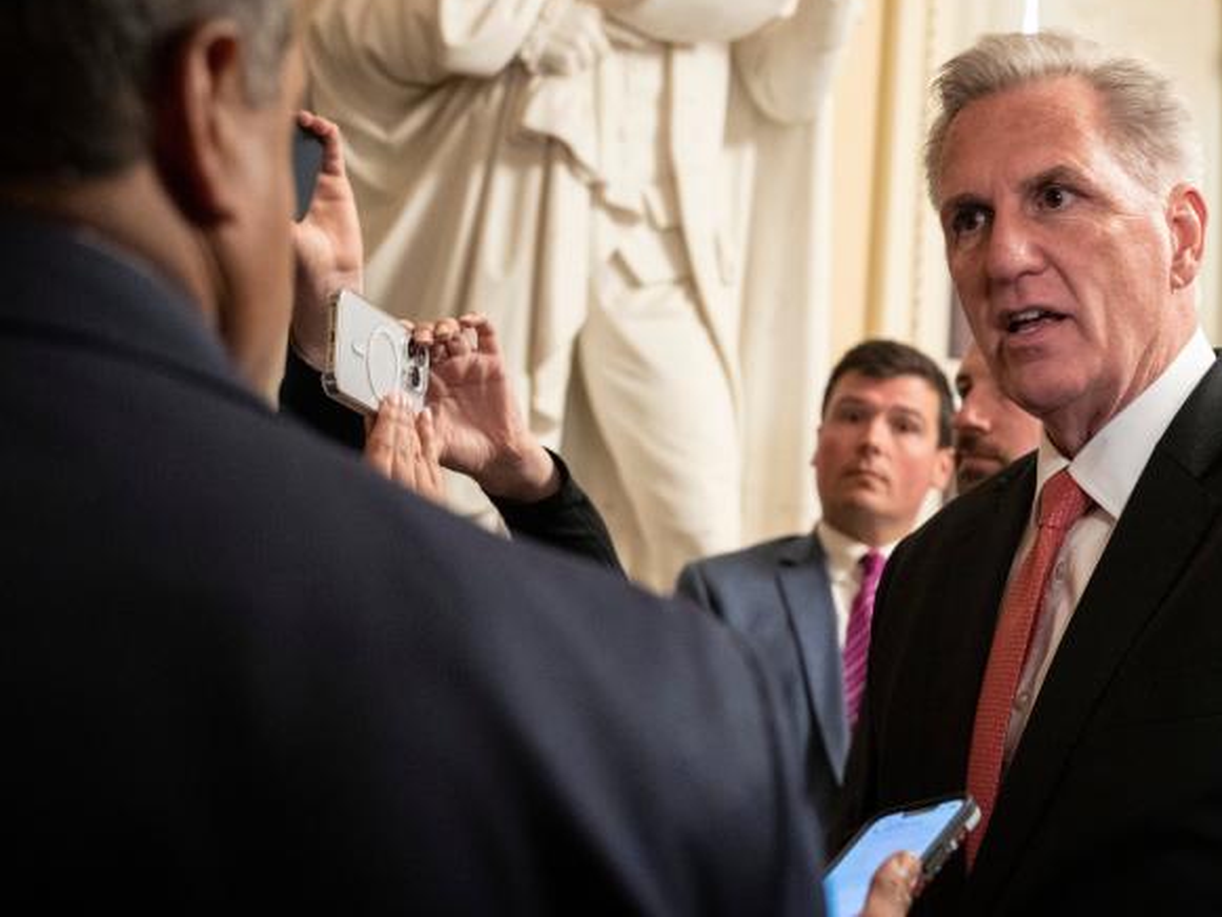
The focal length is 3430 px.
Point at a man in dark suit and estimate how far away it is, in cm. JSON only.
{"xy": [840, 549], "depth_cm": 442.9}
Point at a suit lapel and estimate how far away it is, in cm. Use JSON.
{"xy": [1117, 606], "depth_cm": 266.3}
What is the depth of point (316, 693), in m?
1.92
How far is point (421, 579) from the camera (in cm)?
195.2
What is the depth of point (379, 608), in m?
1.94
